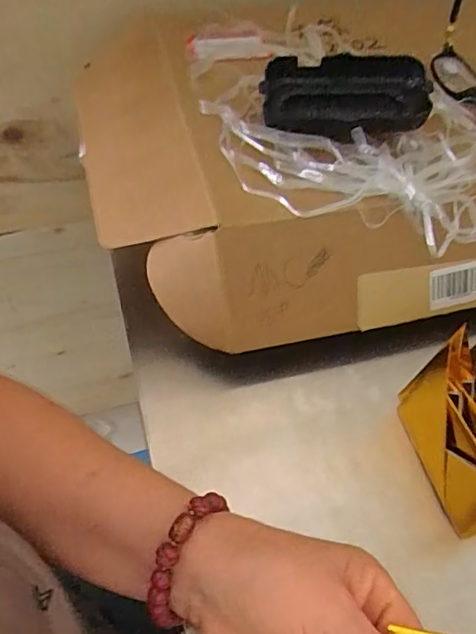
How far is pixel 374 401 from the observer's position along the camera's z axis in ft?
1.183

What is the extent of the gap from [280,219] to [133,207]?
9.9 centimetres

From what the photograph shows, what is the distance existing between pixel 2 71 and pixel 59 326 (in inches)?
17.05

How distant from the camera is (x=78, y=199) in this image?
65.1cm

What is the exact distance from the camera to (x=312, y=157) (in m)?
0.351

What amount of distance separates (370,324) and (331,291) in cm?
4.0

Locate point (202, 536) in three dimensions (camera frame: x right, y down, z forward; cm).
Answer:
(-1.6, 10.1, 23.8)

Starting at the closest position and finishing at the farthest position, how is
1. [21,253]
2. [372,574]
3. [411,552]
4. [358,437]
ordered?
[372,574] → [411,552] → [358,437] → [21,253]

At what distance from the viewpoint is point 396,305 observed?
1.219 feet

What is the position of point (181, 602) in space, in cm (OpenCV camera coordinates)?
(-2.7, 13.5, 24.3)

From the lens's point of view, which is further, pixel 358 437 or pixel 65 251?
pixel 65 251

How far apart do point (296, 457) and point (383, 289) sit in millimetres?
128

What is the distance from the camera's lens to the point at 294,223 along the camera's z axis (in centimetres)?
33.8

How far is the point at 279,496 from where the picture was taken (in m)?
0.324

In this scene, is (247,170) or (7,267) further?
(7,267)

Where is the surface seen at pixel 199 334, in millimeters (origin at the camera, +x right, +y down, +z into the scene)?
(-26, 13, 364)

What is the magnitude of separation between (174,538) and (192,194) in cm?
21.1

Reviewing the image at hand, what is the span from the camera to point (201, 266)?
13.67 inches

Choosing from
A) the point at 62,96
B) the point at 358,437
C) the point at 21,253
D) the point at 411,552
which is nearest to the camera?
the point at 411,552

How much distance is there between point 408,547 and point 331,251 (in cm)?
19.0

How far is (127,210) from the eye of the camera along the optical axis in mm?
364

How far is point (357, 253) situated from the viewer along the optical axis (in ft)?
1.148
